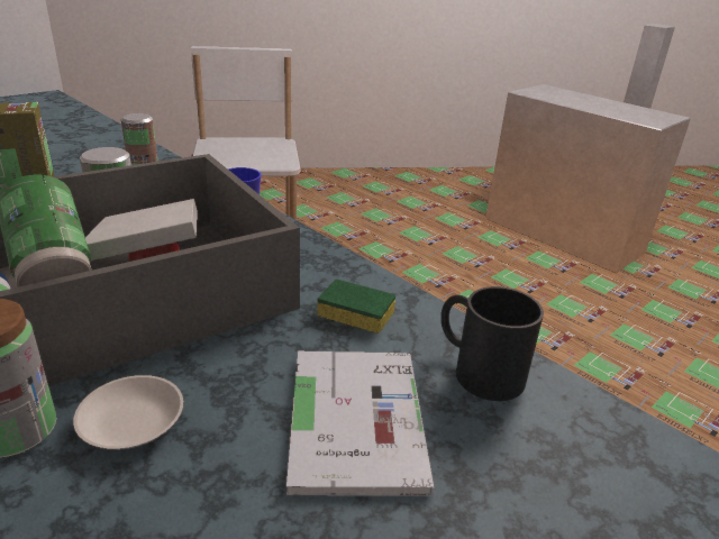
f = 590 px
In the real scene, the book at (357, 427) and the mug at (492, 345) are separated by one hundred sixty-three millimetres, point to point.
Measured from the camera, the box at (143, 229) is six hundred ninety-four millimetres away.
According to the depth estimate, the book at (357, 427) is five hundred eighty-five millimetres from the camera.
